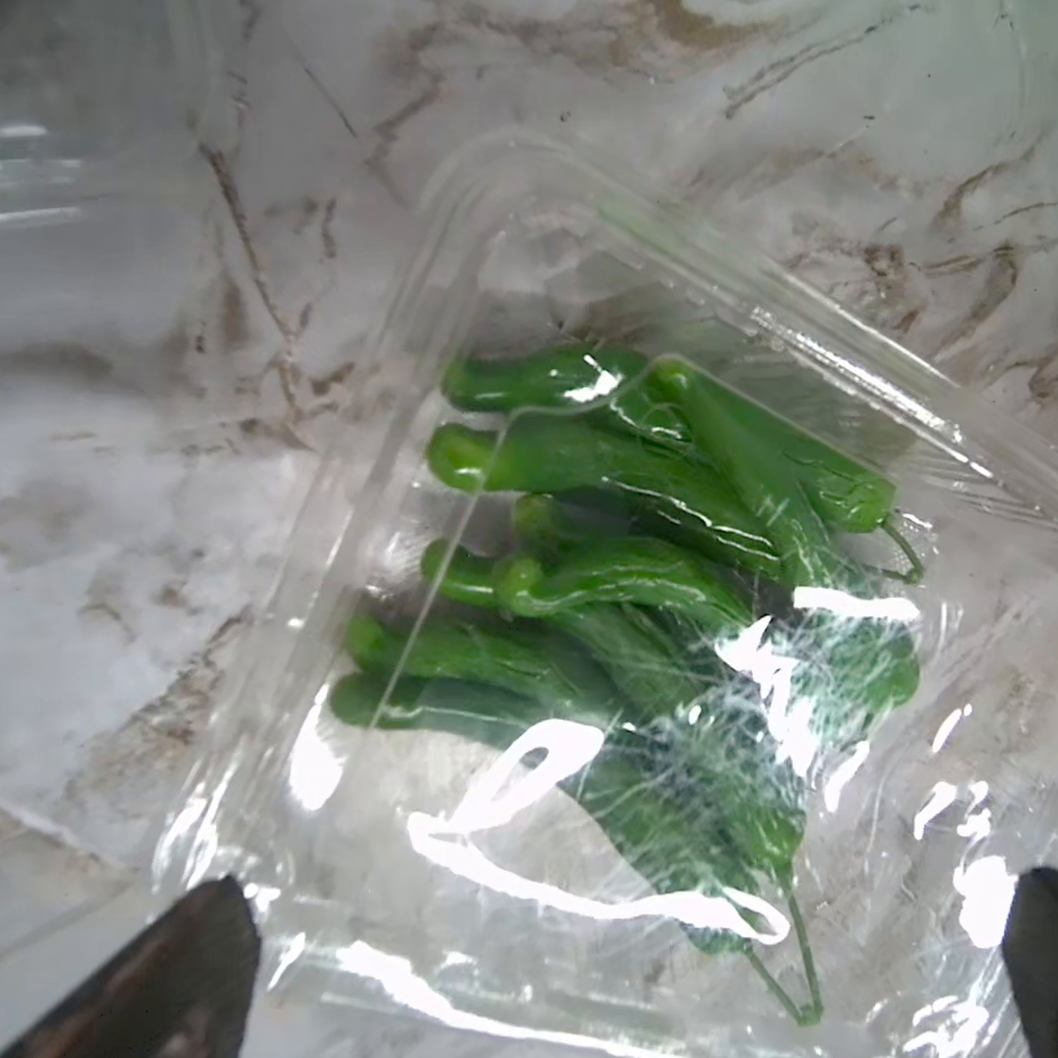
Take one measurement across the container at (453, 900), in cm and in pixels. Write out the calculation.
Physical size ≈ 20.1 cm
Opposite edges: (571, 1043), (868, 327)
Size in the image = √((868 − 571)² + (1043 − 327)²) = 775 px
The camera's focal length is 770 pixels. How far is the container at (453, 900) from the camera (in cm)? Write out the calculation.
Depth = focal length × physical size ÷ size in the image = 770 × 20.1 ÷ 775 = 20.0 cm
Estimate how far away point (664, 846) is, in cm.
20.2
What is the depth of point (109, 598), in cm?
16.1
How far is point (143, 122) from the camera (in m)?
0.145
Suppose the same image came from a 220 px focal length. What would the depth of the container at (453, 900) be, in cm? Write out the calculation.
Depth = focal length × physical size ÷ size in the image = 220 × 20.1 ÷ 775 = 5.7 cm
